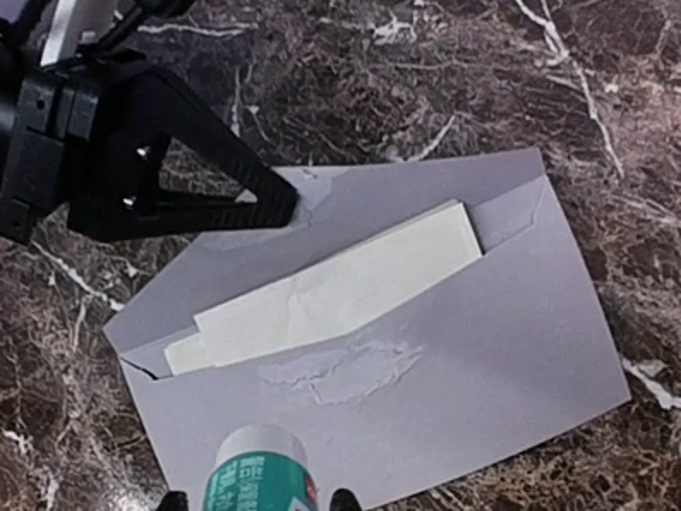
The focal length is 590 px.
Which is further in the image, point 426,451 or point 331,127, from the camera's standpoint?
point 331,127

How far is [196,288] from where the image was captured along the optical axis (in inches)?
10.15

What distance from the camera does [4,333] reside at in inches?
14.62

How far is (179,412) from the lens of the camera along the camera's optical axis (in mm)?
273

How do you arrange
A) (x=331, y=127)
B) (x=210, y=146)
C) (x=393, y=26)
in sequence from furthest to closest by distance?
(x=393, y=26)
(x=331, y=127)
(x=210, y=146)

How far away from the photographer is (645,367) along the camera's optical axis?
0.820 feet

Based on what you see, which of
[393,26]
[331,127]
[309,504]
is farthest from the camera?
[393,26]

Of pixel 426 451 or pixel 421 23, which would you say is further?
pixel 421 23

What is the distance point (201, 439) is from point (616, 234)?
0.231 m

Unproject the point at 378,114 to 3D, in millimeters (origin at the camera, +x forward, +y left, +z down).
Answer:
(363, -25, -88)

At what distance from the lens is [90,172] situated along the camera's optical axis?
0.204m

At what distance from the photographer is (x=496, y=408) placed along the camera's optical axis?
0.793 feet

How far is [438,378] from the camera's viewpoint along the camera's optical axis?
0.798 feet

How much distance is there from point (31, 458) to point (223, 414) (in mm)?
155

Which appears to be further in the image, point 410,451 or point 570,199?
point 570,199

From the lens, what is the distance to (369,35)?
0.400m

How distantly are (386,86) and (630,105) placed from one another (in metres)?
0.155

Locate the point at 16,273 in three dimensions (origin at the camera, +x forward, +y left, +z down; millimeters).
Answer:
(396, 243, 16)

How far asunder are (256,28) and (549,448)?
0.368 metres

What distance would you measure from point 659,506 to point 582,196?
161 millimetres

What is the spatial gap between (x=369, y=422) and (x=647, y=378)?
5.17 inches

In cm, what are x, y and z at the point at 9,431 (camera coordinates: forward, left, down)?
(33.1, 21.2, 12.0)

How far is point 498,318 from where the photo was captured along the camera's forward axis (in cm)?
23.6
